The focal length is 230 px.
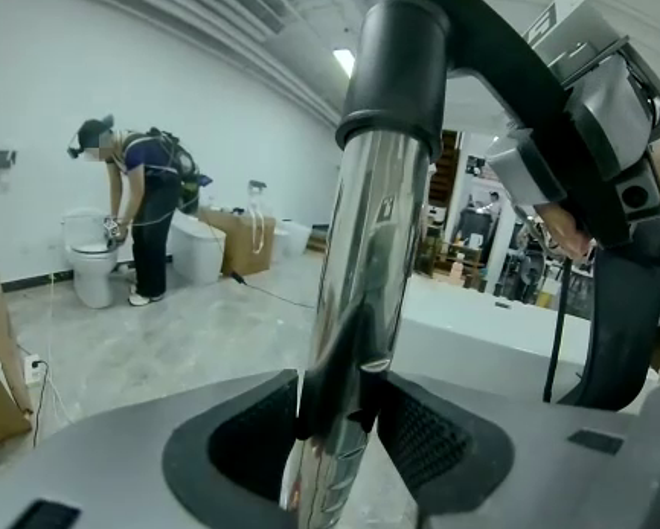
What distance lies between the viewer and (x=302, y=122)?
360.5 centimetres

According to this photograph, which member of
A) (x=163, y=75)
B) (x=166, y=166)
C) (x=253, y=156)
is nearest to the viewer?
(x=166, y=166)

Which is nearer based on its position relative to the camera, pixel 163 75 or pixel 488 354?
pixel 488 354

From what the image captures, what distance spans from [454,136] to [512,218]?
216.2cm

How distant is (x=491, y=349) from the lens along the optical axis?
0.704m

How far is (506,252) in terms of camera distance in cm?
310.3

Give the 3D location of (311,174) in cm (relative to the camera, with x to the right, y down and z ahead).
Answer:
(-35.9, -174.4, 427.8)

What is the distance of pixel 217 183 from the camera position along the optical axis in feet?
8.392

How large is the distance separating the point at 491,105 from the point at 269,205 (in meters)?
3.760

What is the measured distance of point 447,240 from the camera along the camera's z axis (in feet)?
12.860

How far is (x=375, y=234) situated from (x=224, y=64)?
3.307 meters

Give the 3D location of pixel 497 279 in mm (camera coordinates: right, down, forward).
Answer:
(2711, 259, 3236)

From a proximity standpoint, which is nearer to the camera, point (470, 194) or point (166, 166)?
point (166, 166)

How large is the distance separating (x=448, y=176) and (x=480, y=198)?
79.4cm

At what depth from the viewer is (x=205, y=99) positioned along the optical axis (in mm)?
2039

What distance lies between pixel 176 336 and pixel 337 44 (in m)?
3.334

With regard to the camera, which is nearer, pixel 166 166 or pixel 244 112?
pixel 166 166

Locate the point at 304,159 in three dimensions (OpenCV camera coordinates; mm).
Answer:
(-474, -1903, 3930)

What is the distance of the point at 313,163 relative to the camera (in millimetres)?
4209

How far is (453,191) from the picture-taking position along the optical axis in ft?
12.732

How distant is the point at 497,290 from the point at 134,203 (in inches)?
93.64

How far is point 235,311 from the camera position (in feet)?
5.543

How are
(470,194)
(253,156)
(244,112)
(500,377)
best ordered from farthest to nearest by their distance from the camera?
(470,194)
(253,156)
(244,112)
(500,377)
